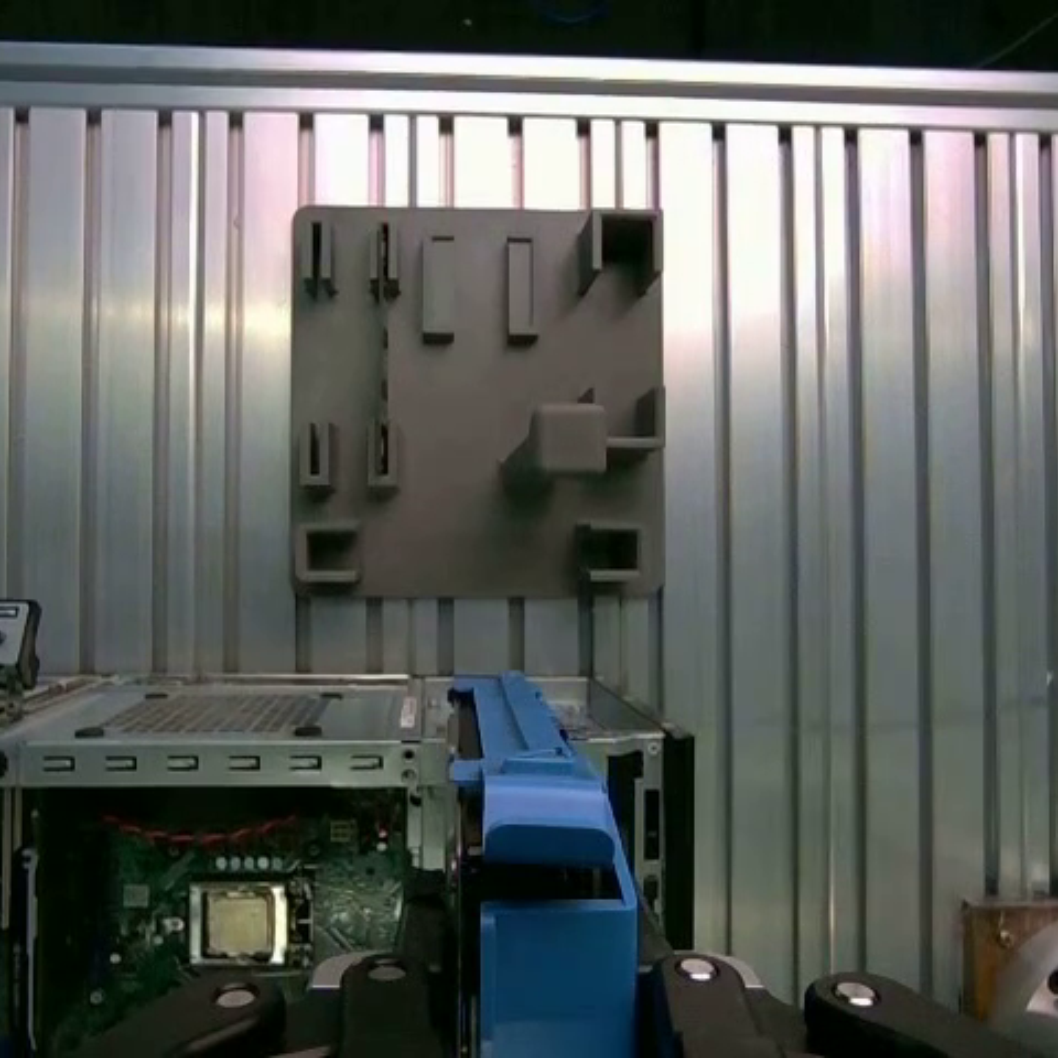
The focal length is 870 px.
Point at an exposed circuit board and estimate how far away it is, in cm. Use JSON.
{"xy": [278, 882], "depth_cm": 45.9}
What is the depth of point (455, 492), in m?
0.483
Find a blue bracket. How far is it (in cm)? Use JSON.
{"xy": [556, 957], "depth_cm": 11.3}
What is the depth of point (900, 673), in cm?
50.3
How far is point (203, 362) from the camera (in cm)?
48.5
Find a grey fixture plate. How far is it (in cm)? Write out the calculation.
Position in the image: (503, 340)
Edges: (478, 210), (478, 596)
Size in pixels = 596 − 210 = 386 px
True size ≈ 21.5 cm
Depth = focal length × true size / size in pixels = 870 × 21.5 / 386 = 48.5 cm
